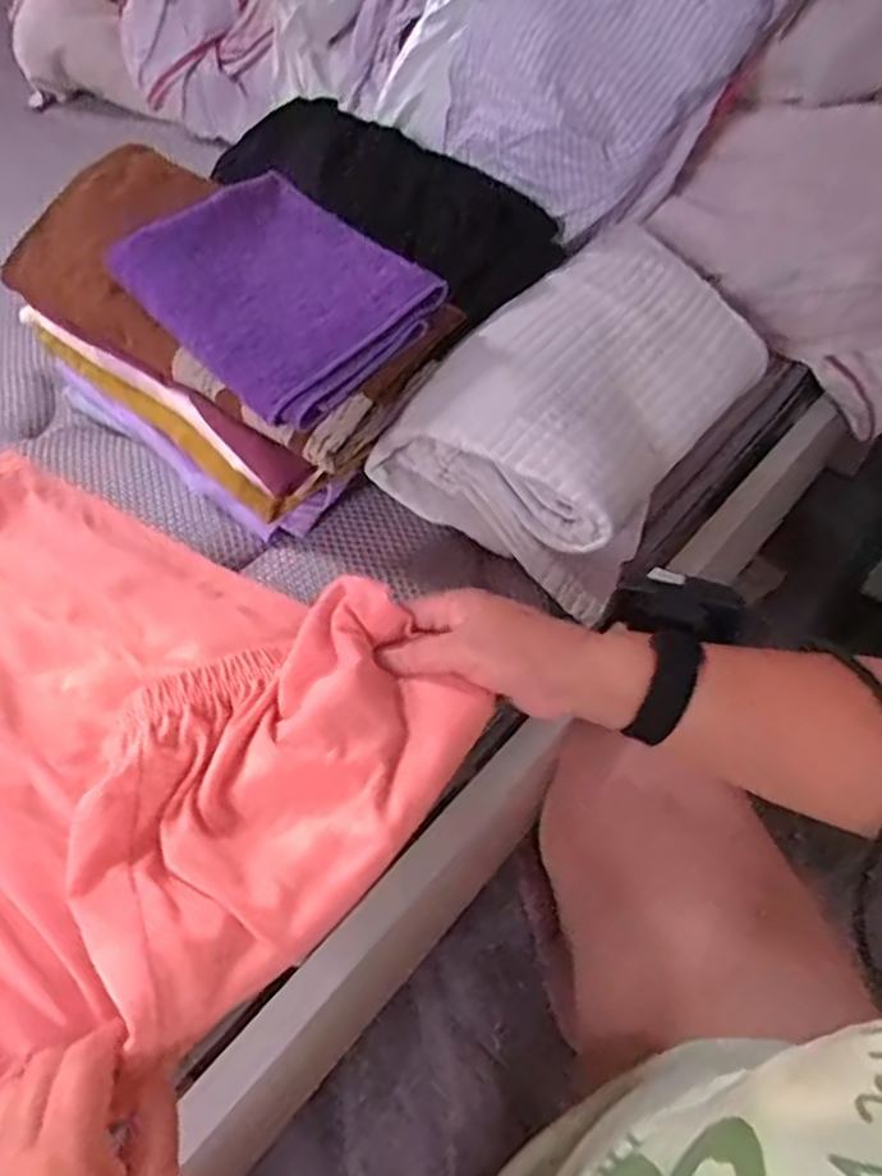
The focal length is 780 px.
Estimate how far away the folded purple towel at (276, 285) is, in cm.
48.5
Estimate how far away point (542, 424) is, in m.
0.505
